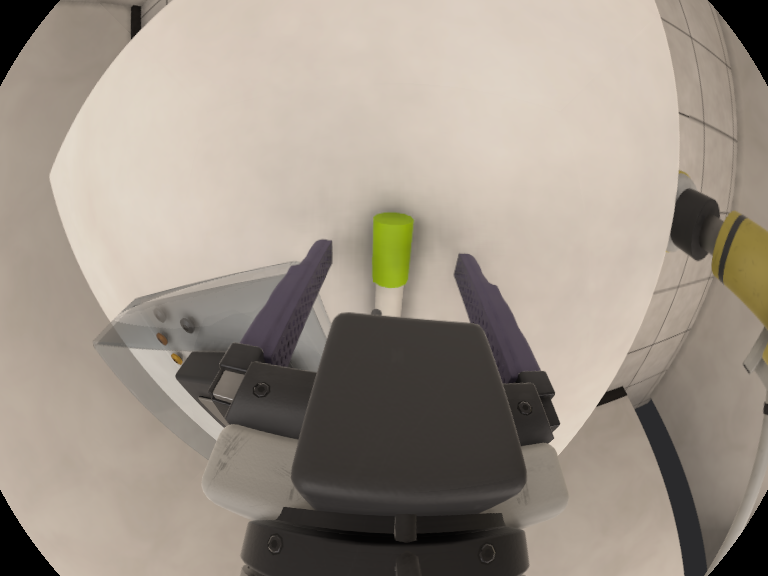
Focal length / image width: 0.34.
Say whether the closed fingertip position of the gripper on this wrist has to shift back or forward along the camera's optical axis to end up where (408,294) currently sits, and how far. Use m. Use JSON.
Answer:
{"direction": "forward", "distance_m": 0.042}

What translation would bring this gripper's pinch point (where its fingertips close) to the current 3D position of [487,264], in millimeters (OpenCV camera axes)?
(72, 2, 21)

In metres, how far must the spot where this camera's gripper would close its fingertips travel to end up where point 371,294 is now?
0.054

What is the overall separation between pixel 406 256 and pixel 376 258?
2.0cm

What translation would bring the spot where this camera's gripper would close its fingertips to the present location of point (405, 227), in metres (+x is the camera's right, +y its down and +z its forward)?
(0.006, -0.017, -0.013)

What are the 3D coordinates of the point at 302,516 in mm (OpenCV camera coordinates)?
(-14, 38, 30)

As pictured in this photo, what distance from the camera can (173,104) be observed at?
12.7 centimetres

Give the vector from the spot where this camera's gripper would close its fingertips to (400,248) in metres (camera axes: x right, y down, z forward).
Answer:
(0.003, -0.005, -0.006)

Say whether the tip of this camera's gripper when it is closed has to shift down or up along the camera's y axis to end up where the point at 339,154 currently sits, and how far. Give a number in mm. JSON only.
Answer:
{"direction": "up", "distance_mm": 68}

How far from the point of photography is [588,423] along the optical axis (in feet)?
4.226

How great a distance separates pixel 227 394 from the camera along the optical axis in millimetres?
61

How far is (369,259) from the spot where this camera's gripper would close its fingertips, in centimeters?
3.3

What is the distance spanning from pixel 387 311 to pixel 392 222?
6.8 cm

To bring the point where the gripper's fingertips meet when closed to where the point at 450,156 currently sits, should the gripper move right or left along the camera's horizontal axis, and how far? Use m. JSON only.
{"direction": "right", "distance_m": 0.036}

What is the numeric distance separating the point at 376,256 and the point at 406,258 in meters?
0.020

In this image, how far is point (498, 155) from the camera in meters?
0.145

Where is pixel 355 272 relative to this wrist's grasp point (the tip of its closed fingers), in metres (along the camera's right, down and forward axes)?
(-0.029, 0.008, 0.035)

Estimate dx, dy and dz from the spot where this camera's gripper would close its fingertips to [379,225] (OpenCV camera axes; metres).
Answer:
(-0.010, -0.018, -0.012)

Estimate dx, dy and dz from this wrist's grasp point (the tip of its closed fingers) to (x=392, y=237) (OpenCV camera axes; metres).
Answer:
(-0.002, -0.011, -0.012)

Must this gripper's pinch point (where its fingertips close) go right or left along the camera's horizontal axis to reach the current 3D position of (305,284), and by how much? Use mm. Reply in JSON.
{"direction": "left", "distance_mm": 43}
